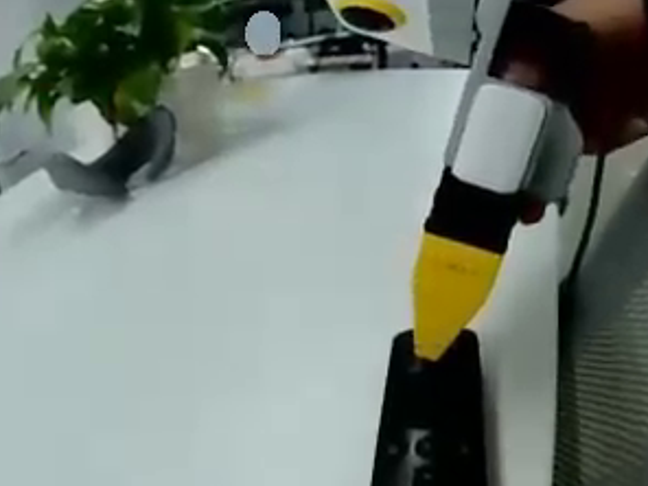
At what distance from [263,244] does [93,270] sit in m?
0.15

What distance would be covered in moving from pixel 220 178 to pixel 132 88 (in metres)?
0.20

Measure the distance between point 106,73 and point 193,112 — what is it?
0.14 metres

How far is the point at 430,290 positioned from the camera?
0.476ft

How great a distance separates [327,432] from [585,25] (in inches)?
6.61

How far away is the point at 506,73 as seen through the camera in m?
0.12

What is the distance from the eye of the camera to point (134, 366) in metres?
0.23

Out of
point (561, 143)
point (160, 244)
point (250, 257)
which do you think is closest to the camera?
point (561, 143)

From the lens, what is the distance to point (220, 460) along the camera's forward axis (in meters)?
0.16

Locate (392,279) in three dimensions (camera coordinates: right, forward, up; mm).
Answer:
(39, 257, -20)

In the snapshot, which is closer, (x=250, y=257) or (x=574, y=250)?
(x=574, y=250)

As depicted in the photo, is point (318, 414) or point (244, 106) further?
point (244, 106)

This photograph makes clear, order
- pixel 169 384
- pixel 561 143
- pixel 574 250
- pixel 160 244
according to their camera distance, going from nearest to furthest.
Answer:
pixel 561 143 → pixel 169 384 → pixel 574 250 → pixel 160 244

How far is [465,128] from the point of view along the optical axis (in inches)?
4.91

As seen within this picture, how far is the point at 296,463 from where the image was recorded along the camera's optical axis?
15.5 centimetres

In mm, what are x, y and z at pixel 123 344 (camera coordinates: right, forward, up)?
(-117, 244, -50)

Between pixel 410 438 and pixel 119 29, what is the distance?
0.55 meters

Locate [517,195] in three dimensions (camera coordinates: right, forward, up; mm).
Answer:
(54, 125, 15)

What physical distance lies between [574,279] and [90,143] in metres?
0.63

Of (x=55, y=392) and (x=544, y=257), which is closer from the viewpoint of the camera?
(x=55, y=392)

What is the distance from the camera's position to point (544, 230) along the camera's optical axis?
0.29 meters

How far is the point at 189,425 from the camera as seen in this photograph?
18.1 centimetres

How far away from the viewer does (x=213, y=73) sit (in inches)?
23.56
